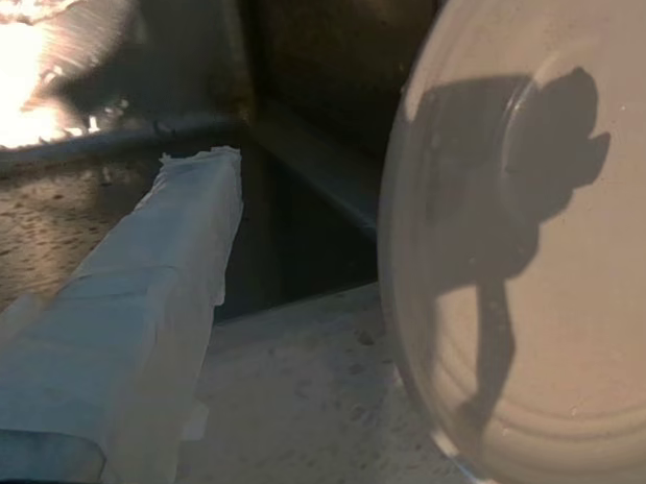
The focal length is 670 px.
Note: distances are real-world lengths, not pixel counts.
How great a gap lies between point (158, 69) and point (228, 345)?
0.798 ft

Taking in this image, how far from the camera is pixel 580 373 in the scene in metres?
0.206

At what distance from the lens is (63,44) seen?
37.6 centimetres

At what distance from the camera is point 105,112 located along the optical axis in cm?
38.9

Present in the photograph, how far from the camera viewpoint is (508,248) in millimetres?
189

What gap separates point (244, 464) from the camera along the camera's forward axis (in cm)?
20.0

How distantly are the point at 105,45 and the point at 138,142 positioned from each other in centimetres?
5.5

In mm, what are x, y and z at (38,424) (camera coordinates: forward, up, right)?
(74, -19, -29)

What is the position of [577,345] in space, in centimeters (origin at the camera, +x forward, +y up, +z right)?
(20.3, -3.3, 8.0)

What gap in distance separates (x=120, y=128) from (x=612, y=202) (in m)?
0.285

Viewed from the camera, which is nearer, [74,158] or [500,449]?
[500,449]

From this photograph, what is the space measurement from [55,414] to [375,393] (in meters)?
0.140

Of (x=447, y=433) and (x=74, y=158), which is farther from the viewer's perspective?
(x=74, y=158)

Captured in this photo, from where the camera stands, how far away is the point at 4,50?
37.0cm

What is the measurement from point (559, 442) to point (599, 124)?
0.100 meters

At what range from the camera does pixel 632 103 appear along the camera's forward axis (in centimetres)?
18.6

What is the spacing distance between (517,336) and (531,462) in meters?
0.040

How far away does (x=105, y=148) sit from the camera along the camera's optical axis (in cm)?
38.4

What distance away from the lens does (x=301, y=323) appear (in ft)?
0.647

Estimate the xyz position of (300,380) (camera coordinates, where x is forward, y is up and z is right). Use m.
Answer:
(0.199, -0.040, -0.006)
